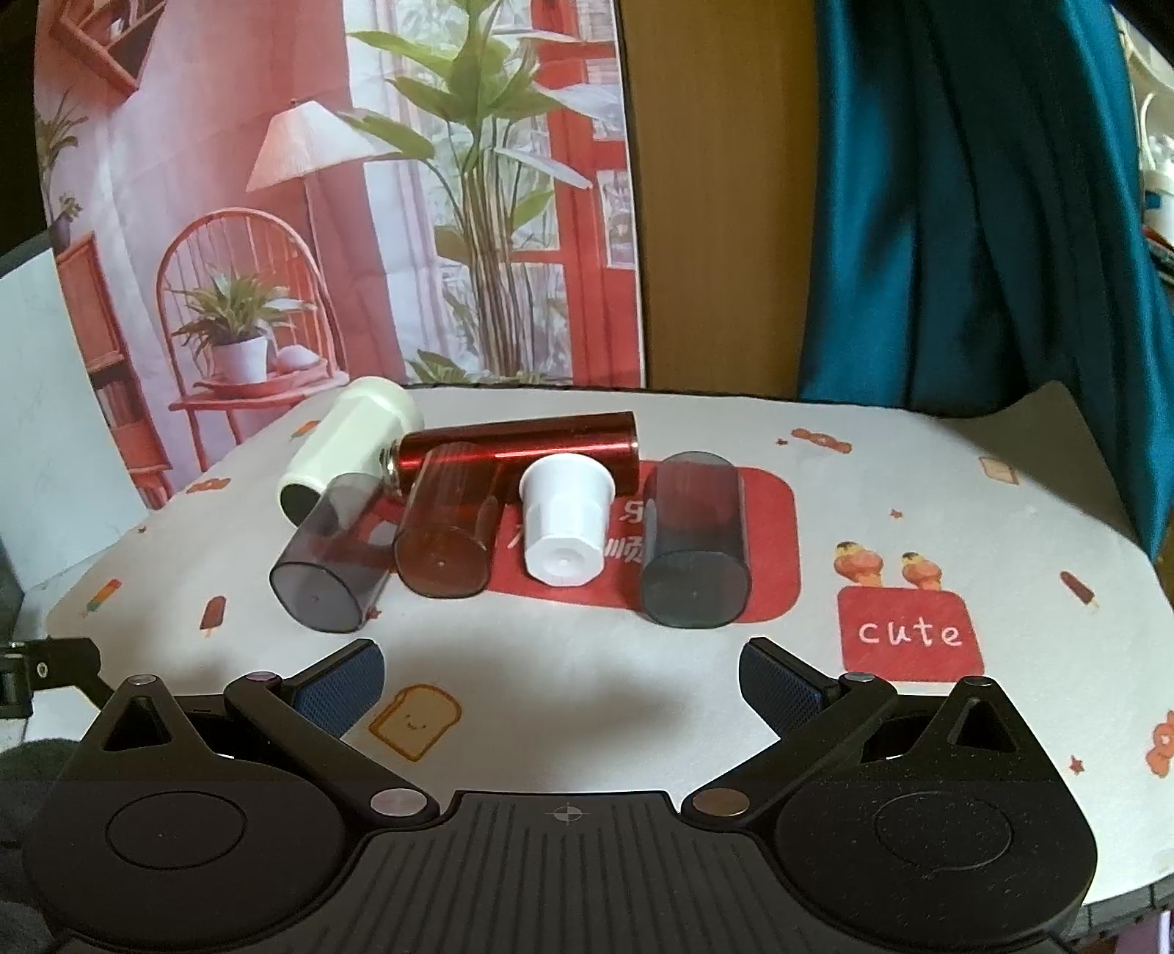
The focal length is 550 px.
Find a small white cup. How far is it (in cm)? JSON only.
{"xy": [569, 492], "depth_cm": 34.0}
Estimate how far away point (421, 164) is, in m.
0.652
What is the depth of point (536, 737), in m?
0.259
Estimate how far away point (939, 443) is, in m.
0.447
